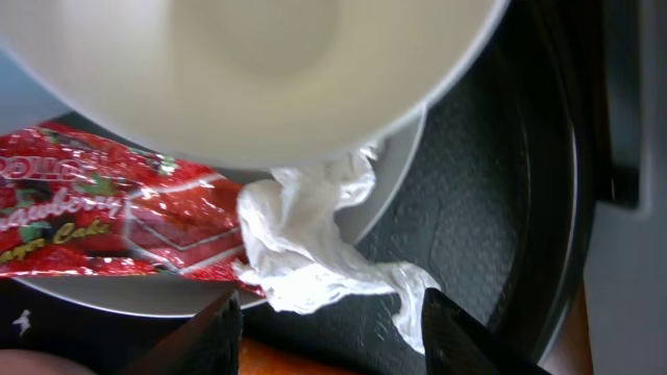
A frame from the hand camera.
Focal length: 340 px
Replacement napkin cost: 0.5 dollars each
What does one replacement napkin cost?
One replacement napkin costs 0.5 dollars.

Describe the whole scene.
A close-up view shows pale round dishes, a shiny red wrapper and a crumpled white scrap, with a dark, speckled surface beneath. Dark gripper fingers reach in from the bottom edge, and something orange shows between them.

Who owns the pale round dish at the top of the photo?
The photo can't tell us who owns that dish.

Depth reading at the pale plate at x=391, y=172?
13.8 cm

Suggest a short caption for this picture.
Used dishes and scraps up close

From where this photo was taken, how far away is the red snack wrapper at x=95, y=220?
12.4 cm

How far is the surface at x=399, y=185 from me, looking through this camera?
13.6 cm

